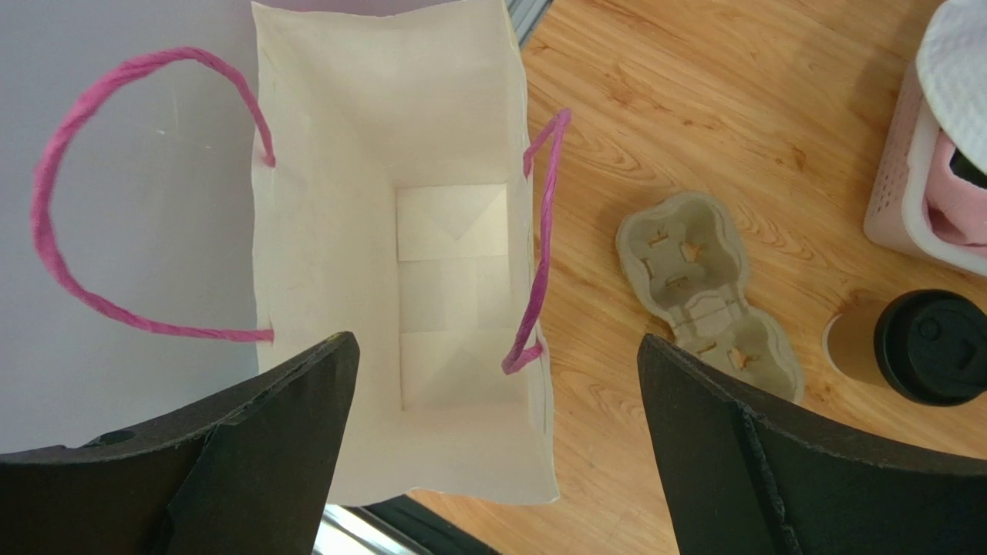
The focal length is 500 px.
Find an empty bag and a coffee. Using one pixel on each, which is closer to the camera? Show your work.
Empty bag: at (451, 289), depth: about 45.4 cm
Coffee: at (933, 347), depth: about 36.5 cm
Compare the depths: 36.5 < 45.4
Answer: coffee
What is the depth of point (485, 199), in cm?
45.9
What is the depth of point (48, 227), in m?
0.468
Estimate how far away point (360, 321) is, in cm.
35.2
